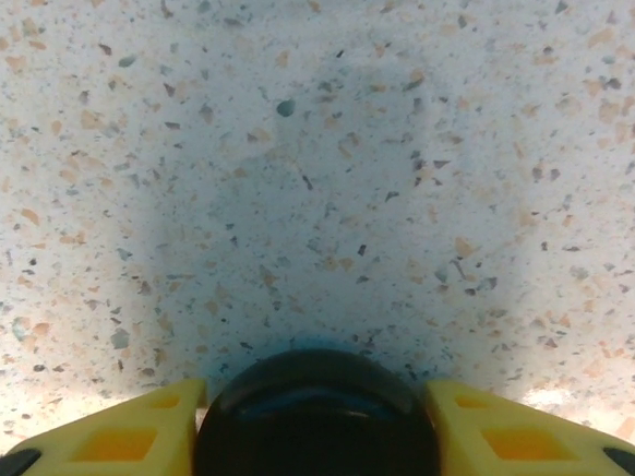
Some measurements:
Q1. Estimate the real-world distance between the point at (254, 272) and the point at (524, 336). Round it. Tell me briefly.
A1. About 6 centimetres.

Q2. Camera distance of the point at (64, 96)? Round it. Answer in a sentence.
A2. That's 8 centimetres.

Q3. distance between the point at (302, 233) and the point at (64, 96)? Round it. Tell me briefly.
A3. Just about 5 centimetres.

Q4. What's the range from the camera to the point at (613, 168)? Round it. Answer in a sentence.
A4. The camera is 8 centimetres from the point at (613, 168).

